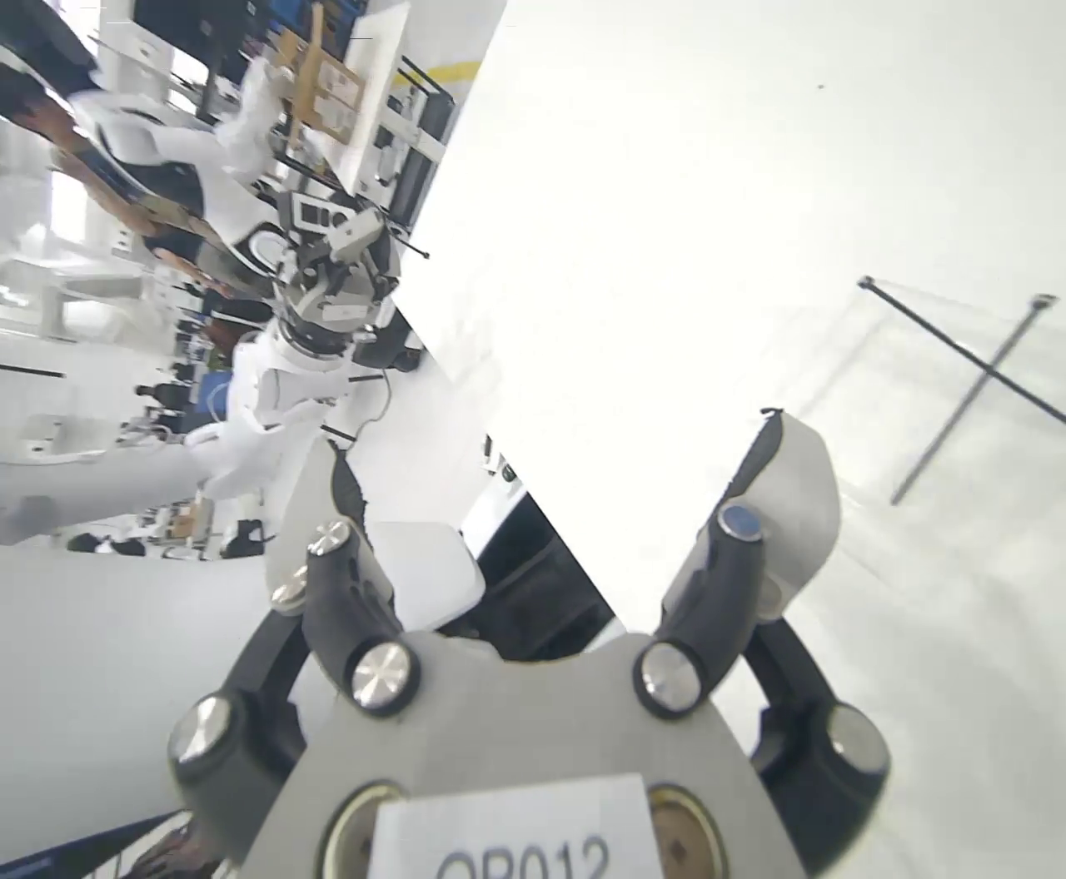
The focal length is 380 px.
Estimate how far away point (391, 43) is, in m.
1.242
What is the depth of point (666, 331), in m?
0.287
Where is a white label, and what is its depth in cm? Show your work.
Pixel: (590, 828)
Opposite edges: (376, 826), (651, 826)
Size in the image = 651 - 376 = 275 px
Real size: about 3.3 cm
Distance = focal length * real size / size in the image = 380 * 3.3 / 275 = 4.6 cm
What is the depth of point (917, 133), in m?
0.200
